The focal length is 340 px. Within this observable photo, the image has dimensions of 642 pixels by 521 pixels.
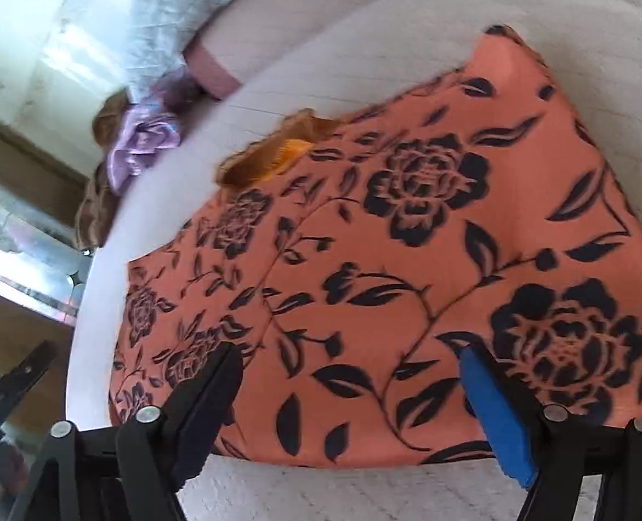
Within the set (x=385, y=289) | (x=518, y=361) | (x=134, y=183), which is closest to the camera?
(x=518, y=361)

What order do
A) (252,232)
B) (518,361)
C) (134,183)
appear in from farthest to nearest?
(134,183) → (252,232) → (518,361)

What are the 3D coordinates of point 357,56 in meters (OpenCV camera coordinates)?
(0.038, -0.235, 0.338)

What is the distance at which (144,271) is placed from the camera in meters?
0.375

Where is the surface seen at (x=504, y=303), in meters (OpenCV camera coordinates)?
(0.079, 0.020, 0.130)

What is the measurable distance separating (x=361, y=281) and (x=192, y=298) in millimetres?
170

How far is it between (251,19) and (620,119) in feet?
1.633

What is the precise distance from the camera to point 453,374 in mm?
131

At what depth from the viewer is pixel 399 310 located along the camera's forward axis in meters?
0.162

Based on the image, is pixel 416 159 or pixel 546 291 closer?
pixel 546 291

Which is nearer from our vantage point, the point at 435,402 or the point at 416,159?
the point at 435,402

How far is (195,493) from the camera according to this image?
22.9 centimetres

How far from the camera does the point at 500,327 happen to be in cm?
12.7

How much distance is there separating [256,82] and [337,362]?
477 mm

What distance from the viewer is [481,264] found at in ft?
0.474

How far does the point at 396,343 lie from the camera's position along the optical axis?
0.508 feet

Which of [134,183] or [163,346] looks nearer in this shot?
[163,346]

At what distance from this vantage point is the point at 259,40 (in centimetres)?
44.2

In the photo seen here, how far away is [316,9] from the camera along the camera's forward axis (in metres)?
0.396

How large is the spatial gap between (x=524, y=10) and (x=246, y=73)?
1.421 feet

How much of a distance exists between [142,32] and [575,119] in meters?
0.613

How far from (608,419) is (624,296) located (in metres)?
0.049

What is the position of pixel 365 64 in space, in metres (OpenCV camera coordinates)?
(0.045, -0.212, 0.320)
